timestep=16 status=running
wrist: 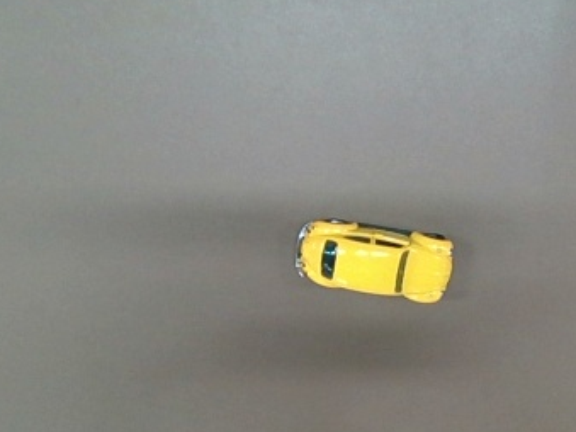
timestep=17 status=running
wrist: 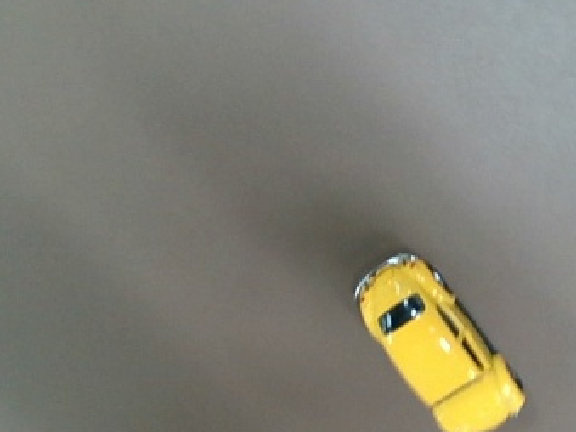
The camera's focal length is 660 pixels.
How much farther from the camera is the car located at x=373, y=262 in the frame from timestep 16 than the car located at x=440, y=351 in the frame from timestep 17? 4.4 in
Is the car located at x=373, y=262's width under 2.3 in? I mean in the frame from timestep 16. yep
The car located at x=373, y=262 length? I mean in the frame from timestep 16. 4.2 in
